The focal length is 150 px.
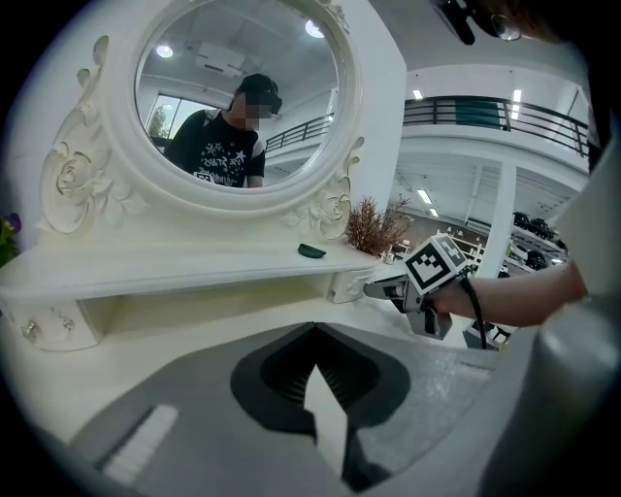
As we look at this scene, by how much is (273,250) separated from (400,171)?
13.244 ft

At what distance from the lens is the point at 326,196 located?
13.45 inches

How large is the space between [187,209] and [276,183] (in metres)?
0.155

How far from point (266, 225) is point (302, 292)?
0.161 m

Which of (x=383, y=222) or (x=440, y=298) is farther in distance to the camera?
(x=383, y=222)

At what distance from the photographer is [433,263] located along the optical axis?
0.175m

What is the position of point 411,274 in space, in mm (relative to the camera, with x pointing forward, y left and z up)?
(199, -154, -38)

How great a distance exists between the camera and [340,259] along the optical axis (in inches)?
11.92

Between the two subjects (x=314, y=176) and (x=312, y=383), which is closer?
(x=312, y=383)

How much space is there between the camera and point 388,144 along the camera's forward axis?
49.7 cm

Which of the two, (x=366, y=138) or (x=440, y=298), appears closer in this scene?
(x=440, y=298)

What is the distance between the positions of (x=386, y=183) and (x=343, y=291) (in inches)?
21.42

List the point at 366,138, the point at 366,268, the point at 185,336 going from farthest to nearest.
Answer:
the point at 366,138 → the point at 366,268 → the point at 185,336

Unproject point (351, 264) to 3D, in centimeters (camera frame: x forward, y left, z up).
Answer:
(28.9, -8.0, -3.0)

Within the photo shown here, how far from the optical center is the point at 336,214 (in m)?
0.364

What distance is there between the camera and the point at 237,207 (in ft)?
0.711

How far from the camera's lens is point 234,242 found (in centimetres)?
23.8

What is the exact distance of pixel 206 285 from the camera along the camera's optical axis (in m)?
0.133

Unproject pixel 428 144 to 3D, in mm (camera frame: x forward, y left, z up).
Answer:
(1649, -1833, 1666)

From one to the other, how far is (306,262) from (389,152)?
2.059 feet

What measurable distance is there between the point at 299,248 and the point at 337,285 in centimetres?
10.9

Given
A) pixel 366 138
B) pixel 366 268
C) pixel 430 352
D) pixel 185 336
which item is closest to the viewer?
pixel 185 336

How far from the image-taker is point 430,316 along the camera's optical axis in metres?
0.195
